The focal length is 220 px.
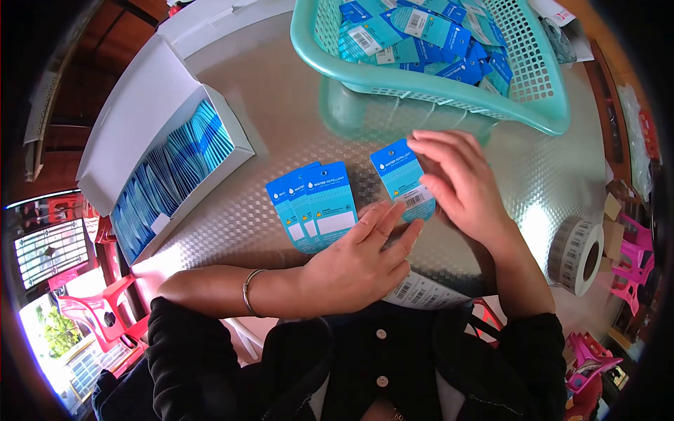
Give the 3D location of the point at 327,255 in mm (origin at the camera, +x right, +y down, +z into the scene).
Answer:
(-10, 35, 202)

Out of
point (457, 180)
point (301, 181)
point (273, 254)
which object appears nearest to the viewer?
point (457, 180)

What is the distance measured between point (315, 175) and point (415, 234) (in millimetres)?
123

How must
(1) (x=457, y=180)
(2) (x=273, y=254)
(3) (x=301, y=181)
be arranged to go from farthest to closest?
(2) (x=273, y=254) > (3) (x=301, y=181) > (1) (x=457, y=180)

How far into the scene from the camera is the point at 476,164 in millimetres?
170

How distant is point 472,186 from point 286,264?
8.70 inches

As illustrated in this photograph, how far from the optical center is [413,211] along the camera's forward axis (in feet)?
0.770

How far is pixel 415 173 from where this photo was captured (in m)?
0.229

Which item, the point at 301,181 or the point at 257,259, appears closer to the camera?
the point at 301,181

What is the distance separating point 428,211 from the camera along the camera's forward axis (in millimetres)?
234

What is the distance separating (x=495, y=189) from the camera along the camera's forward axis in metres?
0.173

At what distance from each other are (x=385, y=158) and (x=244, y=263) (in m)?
0.213

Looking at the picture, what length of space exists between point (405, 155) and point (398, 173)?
0.021 meters

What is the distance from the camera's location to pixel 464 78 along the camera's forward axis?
0.171 m

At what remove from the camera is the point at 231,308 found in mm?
199

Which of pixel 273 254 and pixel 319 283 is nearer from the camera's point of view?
pixel 319 283

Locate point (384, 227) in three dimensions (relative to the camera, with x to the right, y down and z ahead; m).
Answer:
(0.047, 0.009, 0.218)

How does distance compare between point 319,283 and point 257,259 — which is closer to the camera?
point 319,283

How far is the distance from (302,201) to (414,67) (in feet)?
0.638

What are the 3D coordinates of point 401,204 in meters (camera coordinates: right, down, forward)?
(0.069, -0.015, 0.229)

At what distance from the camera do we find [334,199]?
0.759 ft

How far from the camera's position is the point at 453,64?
168 mm

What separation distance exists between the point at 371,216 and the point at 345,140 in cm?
16.2
